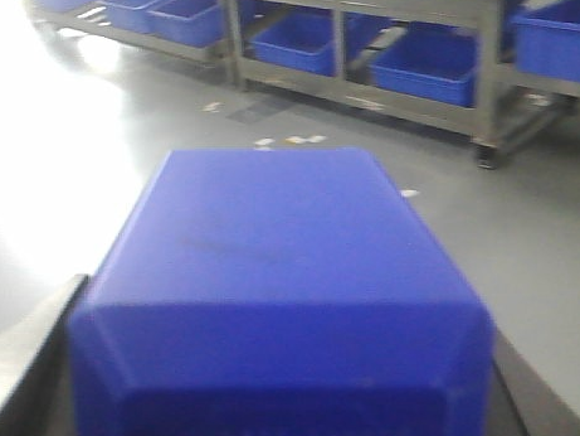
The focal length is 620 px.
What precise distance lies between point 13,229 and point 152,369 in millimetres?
2202

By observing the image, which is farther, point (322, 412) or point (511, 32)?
point (511, 32)

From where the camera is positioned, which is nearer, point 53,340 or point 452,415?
point 452,415

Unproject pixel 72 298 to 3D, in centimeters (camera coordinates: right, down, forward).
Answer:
(-3.5, 1.3, 9.9)

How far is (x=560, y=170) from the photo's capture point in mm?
2251

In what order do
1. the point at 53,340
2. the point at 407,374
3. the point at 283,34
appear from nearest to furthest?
the point at 407,374 → the point at 53,340 → the point at 283,34

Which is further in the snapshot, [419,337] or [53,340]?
[53,340]

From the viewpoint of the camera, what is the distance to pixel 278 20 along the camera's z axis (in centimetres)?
291.4

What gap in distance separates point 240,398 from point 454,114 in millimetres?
2346

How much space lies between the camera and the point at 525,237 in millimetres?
1920

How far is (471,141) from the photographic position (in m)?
2.442

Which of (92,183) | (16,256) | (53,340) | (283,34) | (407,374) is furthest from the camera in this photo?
(283,34)

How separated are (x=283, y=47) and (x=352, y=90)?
1.300 ft

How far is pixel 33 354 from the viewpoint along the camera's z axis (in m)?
0.086

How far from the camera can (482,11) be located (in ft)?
6.651

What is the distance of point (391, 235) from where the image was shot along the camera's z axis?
89 mm

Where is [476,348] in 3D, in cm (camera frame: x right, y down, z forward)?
(2.1, 1.5, 7.2)

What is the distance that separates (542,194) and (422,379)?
221.7 centimetres

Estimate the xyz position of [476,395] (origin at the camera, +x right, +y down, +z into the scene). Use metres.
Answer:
(0.021, 0.020, 0.071)

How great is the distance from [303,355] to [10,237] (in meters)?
2.169

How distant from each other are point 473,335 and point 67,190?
7.785 ft

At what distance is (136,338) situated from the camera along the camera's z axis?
2.77 inches

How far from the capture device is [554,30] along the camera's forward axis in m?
1.854
